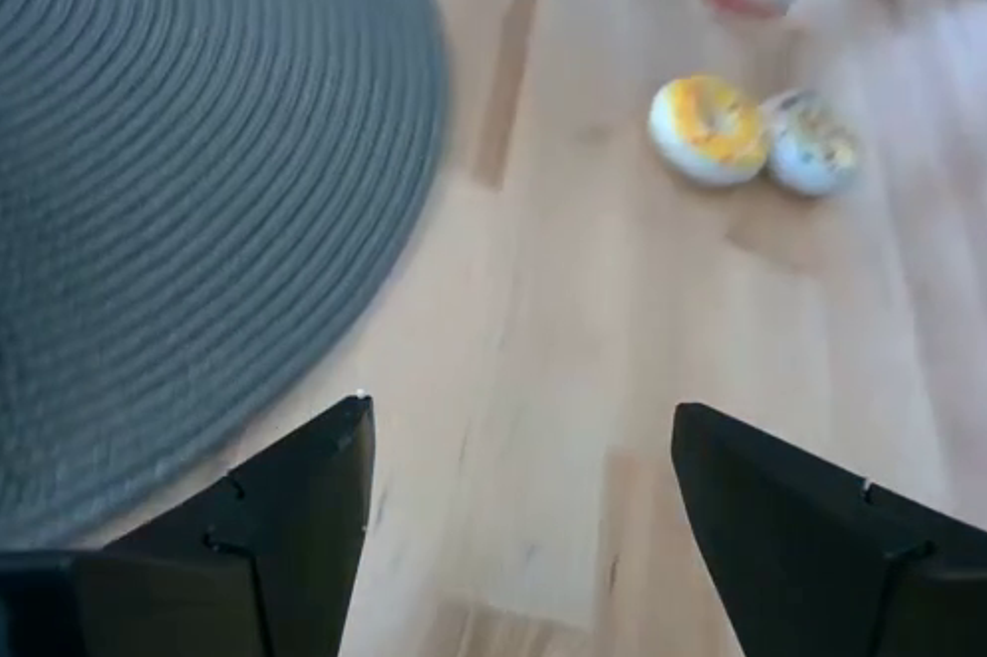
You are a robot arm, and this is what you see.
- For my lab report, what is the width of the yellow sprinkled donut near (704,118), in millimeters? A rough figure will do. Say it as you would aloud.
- forty-eight millimetres
